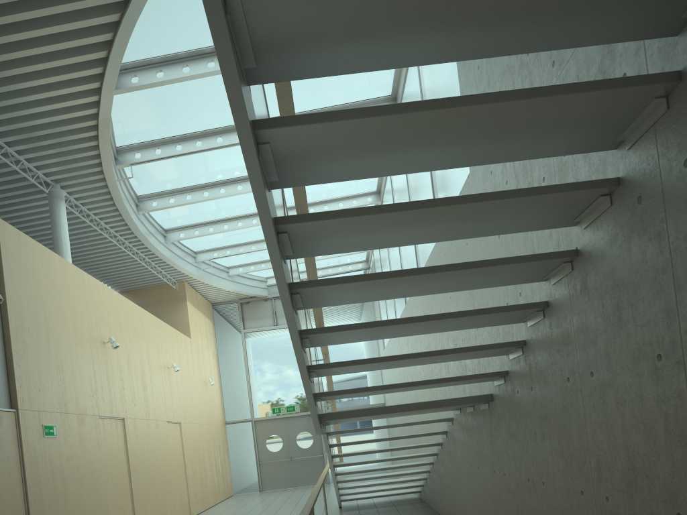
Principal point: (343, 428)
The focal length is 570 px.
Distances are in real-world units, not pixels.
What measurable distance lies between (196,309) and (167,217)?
12.7ft

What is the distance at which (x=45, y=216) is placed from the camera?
8955mm

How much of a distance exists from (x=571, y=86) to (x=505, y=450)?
3114 mm

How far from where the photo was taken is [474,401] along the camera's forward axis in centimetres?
493

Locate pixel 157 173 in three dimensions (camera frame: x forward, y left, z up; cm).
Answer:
(916, 298, 410)

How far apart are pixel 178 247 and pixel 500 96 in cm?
1157

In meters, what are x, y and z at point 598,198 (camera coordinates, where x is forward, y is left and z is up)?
(2.60, -1.16, 1.05)

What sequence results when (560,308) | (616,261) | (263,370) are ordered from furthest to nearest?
(263,370) → (560,308) → (616,261)

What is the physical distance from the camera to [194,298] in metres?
14.6

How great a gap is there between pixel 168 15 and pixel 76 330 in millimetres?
3852

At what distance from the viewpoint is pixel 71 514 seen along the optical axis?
689cm

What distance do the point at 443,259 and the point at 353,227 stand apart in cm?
391

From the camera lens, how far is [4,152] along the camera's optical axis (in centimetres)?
688

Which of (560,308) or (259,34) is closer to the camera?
(259,34)

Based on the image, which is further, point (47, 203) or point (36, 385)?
point (47, 203)

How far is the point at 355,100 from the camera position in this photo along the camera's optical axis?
26.7 ft

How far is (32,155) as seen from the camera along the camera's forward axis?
707cm

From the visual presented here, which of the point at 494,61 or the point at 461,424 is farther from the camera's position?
the point at 461,424

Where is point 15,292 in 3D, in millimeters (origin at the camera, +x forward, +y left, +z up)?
(6236, 3586, 1481)

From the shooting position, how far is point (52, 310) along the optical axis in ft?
23.0

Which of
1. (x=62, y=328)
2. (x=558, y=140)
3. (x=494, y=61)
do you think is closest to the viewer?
(x=558, y=140)

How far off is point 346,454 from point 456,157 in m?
5.57

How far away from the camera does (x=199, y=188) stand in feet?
32.6
